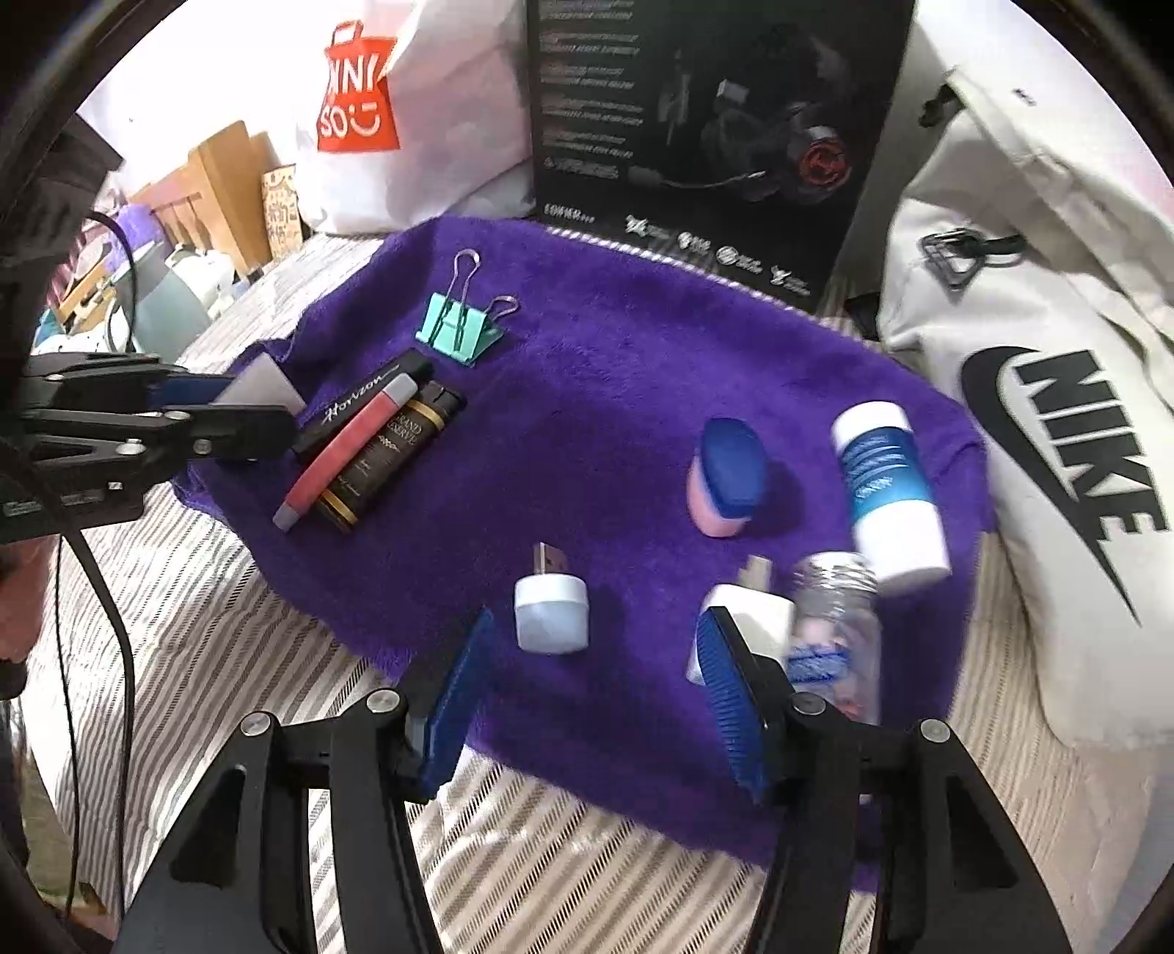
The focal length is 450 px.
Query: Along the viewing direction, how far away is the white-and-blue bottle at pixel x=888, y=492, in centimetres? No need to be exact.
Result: About 14 centimetres.
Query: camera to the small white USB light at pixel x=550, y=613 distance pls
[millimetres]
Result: About 133 millimetres from the camera.
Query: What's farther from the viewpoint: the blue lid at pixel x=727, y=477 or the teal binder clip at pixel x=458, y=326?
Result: The teal binder clip, I'd say.
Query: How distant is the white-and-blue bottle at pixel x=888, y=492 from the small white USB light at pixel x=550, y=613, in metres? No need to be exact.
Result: The distance is about 0.13 metres.
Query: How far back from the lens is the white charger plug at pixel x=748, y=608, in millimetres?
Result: I'd say 128 millimetres.
